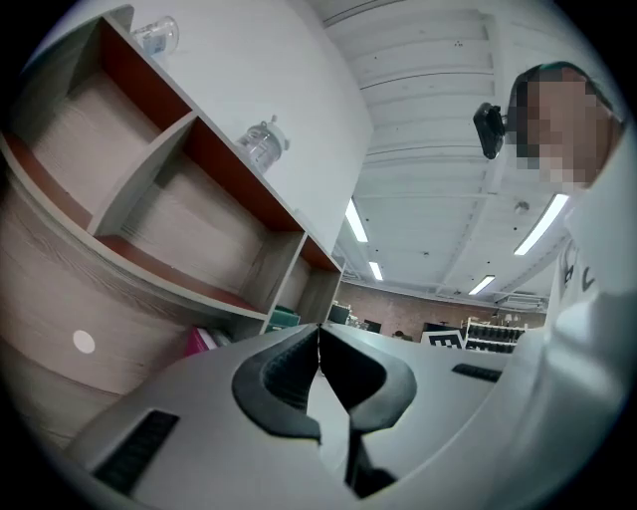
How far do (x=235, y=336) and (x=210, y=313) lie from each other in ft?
0.25

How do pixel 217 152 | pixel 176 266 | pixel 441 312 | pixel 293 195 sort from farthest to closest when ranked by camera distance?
pixel 441 312, pixel 293 195, pixel 176 266, pixel 217 152

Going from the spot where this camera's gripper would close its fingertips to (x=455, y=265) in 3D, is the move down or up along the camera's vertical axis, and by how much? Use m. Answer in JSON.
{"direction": "down", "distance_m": 0.191}

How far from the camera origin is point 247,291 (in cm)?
33.8

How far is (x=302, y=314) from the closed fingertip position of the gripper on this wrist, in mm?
443

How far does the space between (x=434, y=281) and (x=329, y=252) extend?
4638 millimetres

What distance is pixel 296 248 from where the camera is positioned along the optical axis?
1.078ft

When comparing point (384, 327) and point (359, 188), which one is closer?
point (359, 188)

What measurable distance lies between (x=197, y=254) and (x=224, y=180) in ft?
0.53

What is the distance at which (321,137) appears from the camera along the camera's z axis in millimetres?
547

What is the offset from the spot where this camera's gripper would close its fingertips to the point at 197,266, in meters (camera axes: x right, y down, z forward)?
(-0.255, -0.026, 0.153)

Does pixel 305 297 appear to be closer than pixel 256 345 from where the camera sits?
No

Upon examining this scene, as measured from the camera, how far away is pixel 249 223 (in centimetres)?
35.5

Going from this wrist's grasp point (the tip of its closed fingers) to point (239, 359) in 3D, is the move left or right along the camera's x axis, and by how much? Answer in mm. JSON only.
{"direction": "left", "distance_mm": 46}

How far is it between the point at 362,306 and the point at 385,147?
15.648 feet

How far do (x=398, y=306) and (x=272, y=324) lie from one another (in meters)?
5.15

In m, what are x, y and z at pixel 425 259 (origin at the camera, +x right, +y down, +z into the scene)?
(2.465, 0.142, 2.966)

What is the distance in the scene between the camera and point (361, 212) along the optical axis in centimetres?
250.1

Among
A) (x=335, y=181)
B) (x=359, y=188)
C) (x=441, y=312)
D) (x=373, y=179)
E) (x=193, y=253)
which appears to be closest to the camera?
(x=193, y=253)

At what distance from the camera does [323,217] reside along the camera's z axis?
62.3cm

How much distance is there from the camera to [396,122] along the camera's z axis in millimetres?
1078

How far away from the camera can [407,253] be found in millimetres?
3040

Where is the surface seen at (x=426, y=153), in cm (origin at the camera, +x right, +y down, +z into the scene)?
(117.7, -106.7, 122.1)

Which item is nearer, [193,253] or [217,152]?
[217,152]

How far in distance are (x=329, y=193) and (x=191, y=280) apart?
0.60m

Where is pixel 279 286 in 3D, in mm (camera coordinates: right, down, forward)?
(-76, 68, 297)

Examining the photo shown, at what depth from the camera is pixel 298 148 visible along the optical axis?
0.45 meters
